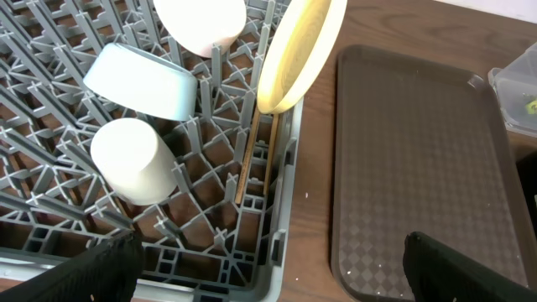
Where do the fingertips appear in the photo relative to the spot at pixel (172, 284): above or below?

Above.

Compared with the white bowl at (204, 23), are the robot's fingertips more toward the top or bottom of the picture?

Bottom.

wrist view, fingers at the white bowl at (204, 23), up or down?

up

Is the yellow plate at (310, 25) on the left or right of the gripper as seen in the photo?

right

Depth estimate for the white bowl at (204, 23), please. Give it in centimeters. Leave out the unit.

31.0

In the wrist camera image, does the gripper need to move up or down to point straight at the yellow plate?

up

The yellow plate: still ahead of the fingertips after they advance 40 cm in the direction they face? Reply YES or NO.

NO.

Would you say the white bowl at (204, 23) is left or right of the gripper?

left

